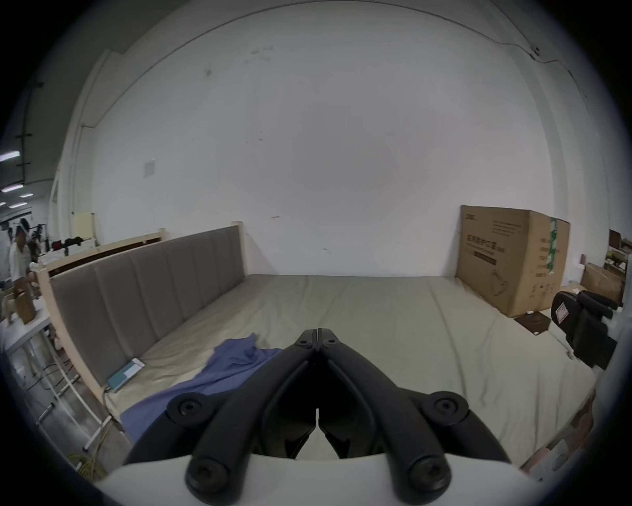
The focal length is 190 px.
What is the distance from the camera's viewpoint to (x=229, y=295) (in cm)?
93.7

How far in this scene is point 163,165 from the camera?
1194 millimetres

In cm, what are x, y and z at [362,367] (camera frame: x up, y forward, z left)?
(-4.8, 6.8, -2.0)

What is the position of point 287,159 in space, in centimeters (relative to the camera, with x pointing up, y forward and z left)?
(60.4, 109.1, 18.1)

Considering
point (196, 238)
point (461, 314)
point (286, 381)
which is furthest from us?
point (196, 238)

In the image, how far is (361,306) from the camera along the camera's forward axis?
2.660 ft

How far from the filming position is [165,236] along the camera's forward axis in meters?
1.33

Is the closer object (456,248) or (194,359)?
(194,359)

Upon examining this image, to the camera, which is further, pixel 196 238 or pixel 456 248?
pixel 456 248

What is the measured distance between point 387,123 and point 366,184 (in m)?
0.45

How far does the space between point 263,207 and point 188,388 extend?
1084mm

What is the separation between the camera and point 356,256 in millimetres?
1182

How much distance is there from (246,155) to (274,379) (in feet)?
4.45

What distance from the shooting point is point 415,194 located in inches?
40.89

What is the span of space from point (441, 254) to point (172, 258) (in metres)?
1.52

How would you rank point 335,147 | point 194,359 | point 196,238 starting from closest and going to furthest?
point 194,359, point 196,238, point 335,147

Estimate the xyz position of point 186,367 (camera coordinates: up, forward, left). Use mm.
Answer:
(-351, 414, 400)

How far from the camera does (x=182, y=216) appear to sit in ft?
4.22

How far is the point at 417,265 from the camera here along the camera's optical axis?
1.14 meters

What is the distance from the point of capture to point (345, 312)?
766 millimetres

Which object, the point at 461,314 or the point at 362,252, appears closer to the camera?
the point at 461,314

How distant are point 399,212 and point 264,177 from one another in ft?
2.95

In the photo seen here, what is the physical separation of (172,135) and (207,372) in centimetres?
183.1
